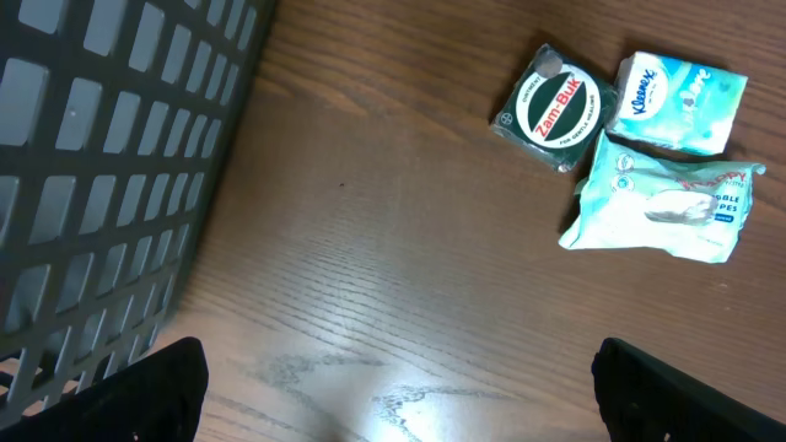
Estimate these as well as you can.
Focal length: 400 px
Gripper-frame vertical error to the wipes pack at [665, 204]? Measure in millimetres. down by 31 mm
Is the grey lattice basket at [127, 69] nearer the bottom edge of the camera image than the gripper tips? no
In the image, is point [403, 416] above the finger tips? no
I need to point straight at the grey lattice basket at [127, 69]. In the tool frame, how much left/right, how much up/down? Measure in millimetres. left by 104 mm / up by 58 mm
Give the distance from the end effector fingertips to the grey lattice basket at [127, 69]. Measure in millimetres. 152 mm
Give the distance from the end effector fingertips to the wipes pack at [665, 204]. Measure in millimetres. 245 mm
